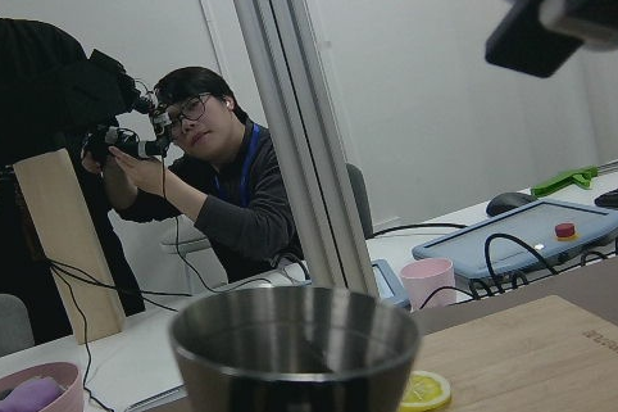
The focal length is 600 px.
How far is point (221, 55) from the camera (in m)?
2.440
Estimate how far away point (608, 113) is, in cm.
226.7
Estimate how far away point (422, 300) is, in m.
0.842
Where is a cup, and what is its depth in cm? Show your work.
Pixel: (423, 276)
Endpoints: (404, 286), (454, 279)
Apparent size = √((454 - 404)² + (286 - 279)²) = 50 px
True size ≈ 6.8 cm
Depth = focal length · true size / apparent size = 600 · 6.8 / 50 = 81.6 cm
